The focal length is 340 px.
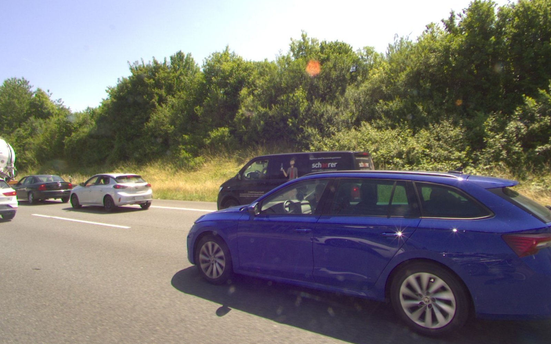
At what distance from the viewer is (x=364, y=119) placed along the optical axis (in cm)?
2333

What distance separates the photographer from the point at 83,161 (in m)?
36.9

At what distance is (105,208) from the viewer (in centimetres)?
1440

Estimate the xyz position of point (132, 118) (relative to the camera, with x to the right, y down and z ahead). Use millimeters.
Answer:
(-13999, -5016, 33518)

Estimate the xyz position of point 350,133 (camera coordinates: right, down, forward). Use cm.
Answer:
(456, -225, 2048)

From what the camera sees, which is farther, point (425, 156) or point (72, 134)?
point (72, 134)

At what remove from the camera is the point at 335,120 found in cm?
2327

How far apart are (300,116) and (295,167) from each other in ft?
50.1

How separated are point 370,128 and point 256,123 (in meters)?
8.86

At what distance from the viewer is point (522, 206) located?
2.80 m

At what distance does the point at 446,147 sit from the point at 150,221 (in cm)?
1361

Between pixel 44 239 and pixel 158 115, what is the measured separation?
26082 millimetres

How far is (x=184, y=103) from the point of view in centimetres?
3391

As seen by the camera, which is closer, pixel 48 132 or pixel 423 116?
pixel 423 116

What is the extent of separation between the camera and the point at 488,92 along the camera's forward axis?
19789mm

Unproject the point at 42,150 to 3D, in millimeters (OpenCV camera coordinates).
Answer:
(-30678, -2700, 45324)

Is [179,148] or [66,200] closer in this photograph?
[66,200]

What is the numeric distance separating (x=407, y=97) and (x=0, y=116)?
56.5 meters

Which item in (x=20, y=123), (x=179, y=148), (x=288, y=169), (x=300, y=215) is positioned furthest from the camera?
(x=20, y=123)

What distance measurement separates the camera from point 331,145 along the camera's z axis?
69.4 ft

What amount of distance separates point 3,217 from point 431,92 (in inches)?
865

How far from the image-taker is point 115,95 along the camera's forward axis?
120 feet

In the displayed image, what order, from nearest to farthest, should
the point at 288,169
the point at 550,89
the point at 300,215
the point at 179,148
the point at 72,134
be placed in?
the point at 300,215 < the point at 288,169 < the point at 550,89 < the point at 179,148 < the point at 72,134
